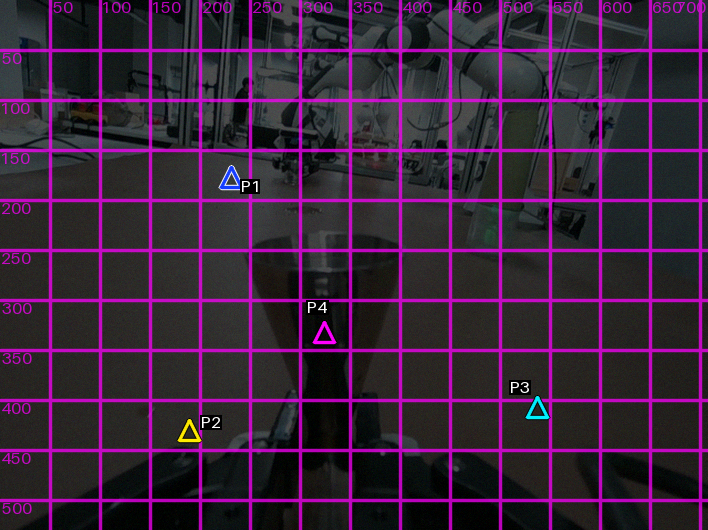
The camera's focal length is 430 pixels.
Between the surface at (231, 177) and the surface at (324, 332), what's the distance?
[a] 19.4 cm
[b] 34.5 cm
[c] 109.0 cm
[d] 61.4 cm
c

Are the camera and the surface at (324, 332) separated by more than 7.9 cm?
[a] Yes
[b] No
a

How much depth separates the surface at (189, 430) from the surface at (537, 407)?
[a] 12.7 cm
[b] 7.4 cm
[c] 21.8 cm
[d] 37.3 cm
b

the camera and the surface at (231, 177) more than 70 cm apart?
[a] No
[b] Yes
b

